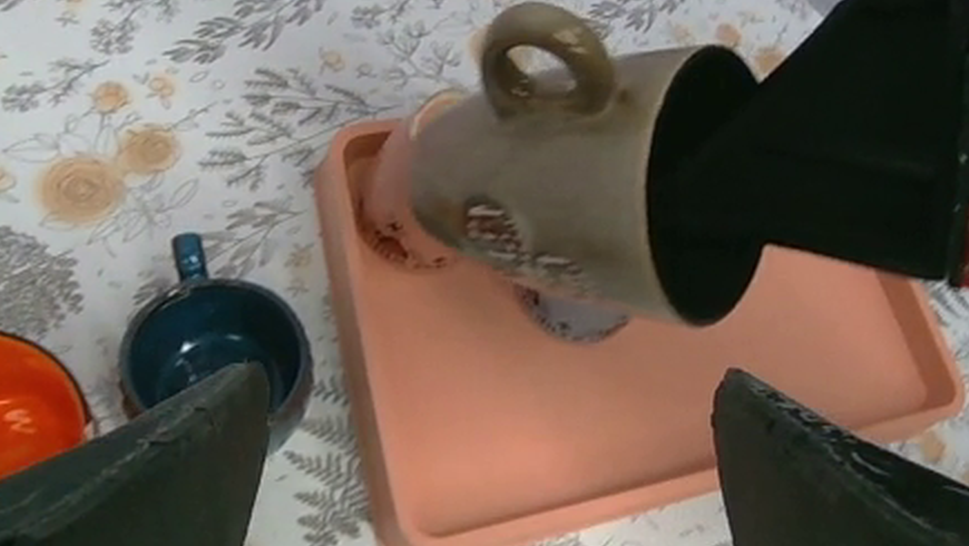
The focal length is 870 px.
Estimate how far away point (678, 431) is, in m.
0.469
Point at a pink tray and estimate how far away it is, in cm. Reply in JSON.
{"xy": [504, 433], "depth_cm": 44.3}
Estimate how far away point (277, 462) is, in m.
0.422
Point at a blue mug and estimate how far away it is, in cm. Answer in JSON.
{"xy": [208, 326], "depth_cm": 41.6}
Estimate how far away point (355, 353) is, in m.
0.429
